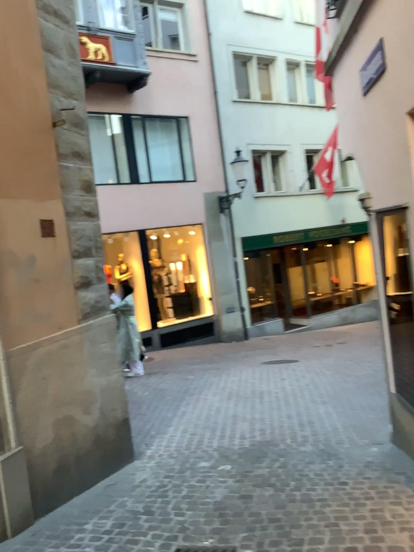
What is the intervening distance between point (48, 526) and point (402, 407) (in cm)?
273

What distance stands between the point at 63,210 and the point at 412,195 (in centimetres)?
266

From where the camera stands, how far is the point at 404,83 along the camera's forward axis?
3.33 metres

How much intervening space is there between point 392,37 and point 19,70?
263cm

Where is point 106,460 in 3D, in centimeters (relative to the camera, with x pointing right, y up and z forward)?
(-87, -160, 476)

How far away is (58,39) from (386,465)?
14.3 feet

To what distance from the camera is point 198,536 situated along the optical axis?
335cm

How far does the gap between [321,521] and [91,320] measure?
2432 millimetres

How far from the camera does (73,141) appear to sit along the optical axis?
4.66 metres

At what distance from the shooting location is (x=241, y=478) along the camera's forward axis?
4270mm

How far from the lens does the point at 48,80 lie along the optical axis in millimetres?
4389

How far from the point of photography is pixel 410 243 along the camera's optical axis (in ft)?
12.1

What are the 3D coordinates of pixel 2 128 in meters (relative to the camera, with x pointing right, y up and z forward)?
(-1.43, 1.02, 3.77)

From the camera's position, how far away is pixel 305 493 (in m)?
3.85

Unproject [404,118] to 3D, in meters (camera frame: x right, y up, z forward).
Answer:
(1.25, 0.99, 3.46)

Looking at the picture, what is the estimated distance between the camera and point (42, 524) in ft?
12.0

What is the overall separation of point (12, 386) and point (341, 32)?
4.07 meters

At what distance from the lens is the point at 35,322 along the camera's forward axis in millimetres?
3969
